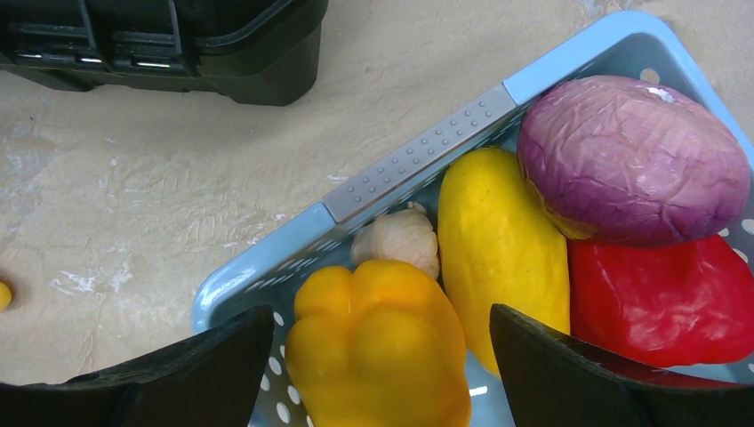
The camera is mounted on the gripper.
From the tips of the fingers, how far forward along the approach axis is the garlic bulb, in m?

Approximately 0.037 m.

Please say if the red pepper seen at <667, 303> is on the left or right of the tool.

Right.

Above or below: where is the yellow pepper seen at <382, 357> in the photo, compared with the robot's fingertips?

Below.

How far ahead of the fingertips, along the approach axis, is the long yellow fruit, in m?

Approximately 0.026 m.

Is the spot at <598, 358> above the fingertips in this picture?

No.

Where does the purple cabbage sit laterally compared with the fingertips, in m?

Right: 0.077 m.

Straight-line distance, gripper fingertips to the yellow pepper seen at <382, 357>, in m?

Approximately 0.025 m.

